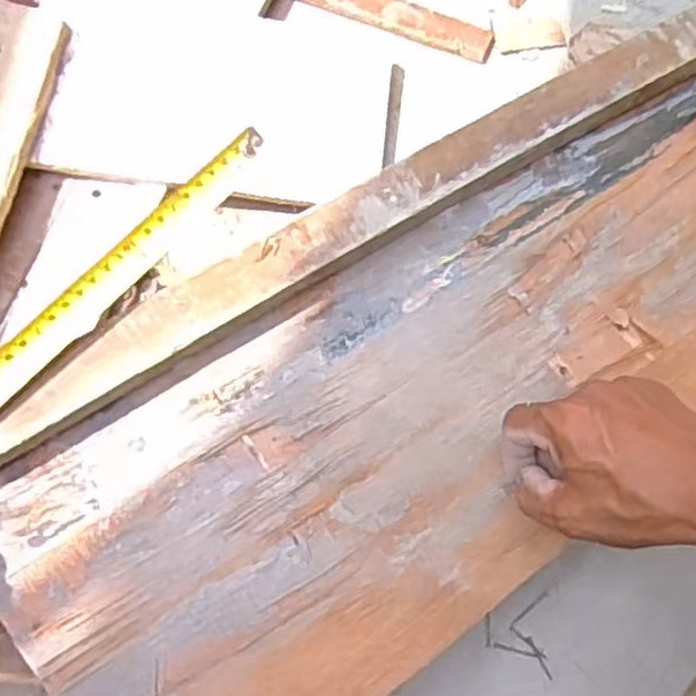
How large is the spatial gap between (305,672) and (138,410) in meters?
0.183

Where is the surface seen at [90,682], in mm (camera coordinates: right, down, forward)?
(-141, 185, 432)

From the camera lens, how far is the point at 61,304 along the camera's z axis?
0.434 meters

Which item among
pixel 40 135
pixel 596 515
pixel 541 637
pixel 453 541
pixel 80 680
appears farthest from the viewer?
pixel 40 135

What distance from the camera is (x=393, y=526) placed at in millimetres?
471

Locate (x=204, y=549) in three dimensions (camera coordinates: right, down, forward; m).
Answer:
(-0.083, 0.117, 0.452)

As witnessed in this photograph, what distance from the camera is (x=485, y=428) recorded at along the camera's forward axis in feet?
1.609

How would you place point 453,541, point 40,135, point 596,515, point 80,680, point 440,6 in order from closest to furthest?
1. point 596,515
2. point 80,680
3. point 453,541
4. point 40,135
5. point 440,6

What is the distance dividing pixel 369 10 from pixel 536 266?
29.3 cm

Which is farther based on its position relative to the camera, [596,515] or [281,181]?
[281,181]

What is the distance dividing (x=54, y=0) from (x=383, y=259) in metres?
0.351

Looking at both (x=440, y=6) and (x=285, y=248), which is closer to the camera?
(x=285, y=248)

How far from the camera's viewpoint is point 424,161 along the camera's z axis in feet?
1.614

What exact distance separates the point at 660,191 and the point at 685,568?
10.83 inches

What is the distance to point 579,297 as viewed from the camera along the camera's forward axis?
20.53 inches

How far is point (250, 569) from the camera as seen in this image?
1.490 feet

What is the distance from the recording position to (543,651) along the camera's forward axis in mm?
522

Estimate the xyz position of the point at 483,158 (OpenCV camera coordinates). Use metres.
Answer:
(0.089, -0.124, 0.496)

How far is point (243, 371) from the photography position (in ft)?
1.572

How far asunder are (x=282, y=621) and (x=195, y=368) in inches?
6.29

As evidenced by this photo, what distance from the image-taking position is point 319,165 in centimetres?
62.7

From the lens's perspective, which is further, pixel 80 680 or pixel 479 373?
pixel 479 373

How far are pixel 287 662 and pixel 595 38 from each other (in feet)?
1.802
